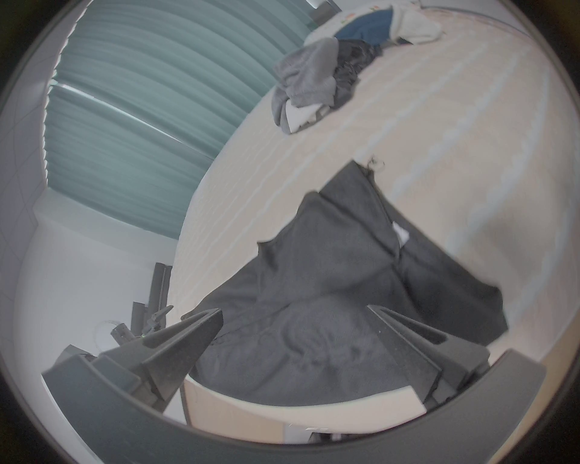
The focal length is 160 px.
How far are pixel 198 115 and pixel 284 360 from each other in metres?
1.67

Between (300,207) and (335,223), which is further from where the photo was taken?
(300,207)

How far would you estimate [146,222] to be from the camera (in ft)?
5.83

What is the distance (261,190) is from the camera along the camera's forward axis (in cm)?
33.7

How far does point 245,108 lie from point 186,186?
1.08 metres

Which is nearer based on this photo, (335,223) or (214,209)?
(335,223)

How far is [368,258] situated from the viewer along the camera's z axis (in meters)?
0.13

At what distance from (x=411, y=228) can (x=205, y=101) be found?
161.0 centimetres

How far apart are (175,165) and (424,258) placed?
1935mm

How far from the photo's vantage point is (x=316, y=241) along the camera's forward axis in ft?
0.55

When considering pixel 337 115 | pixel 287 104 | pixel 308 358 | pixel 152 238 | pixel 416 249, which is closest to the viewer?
pixel 416 249

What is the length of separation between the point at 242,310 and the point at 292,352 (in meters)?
0.12

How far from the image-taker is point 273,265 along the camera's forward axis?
0.666ft

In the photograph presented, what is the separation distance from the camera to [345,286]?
13.4cm

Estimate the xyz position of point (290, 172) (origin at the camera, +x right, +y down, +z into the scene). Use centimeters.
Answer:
(0.2, -11.2, 28.3)

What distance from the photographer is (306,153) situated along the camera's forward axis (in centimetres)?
26.7

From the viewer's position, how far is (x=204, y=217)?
0.67m

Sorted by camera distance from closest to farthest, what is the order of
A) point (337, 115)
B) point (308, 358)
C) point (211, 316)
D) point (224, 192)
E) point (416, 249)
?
point (211, 316)
point (416, 249)
point (308, 358)
point (337, 115)
point (224, 192)

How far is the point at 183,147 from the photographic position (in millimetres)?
1231

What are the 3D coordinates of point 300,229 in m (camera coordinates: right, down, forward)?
(0.013, -0.003, 0.189)

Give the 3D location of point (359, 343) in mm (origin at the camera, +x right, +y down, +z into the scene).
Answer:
(58, 93, 108)

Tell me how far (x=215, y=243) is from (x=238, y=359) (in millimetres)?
325

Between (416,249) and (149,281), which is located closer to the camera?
(416,249)
